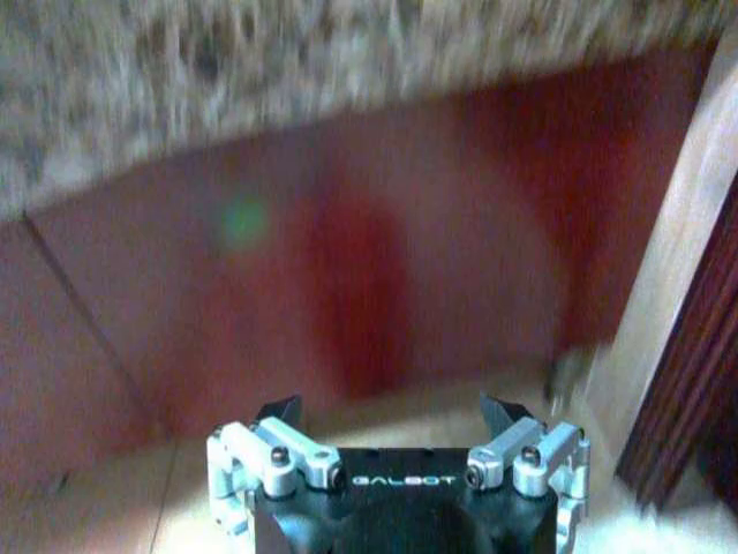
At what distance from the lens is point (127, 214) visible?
0.40m

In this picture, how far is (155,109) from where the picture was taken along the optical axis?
0.982ft

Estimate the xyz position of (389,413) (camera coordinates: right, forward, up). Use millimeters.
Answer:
(32, 777, -197)

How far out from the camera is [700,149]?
1.336 feet

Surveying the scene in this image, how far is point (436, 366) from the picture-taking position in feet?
1.92

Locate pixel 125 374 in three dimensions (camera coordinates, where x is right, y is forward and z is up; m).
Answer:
(-0.339, 0.507, -0.089)

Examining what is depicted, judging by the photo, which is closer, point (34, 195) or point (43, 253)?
point (34, 195)

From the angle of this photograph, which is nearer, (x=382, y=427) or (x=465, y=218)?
(x=465, y=218)

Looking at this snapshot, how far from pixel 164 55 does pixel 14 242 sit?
0.895 ft

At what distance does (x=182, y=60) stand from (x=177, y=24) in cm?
1.9

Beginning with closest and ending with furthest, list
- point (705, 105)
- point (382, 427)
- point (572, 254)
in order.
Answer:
point (705, 105)
point (572, 254)
point (382, 427)

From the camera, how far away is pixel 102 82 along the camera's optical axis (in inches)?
11.06

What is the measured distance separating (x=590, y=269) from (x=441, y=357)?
0.23m

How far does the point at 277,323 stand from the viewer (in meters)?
0.50

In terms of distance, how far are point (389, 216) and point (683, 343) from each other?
0.40 metres

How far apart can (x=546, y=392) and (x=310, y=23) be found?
2.166ft

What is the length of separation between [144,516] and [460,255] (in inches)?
27.54

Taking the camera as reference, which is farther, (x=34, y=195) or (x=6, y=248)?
(x=6, y=248)

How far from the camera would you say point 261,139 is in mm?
382

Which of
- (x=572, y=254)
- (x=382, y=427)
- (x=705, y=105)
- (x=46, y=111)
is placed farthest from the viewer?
(x=382, y=427)

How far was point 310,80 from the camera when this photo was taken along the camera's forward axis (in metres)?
0.31

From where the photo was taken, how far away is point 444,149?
41.5cm

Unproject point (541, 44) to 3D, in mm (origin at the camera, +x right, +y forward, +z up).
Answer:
(148, 328, 160)
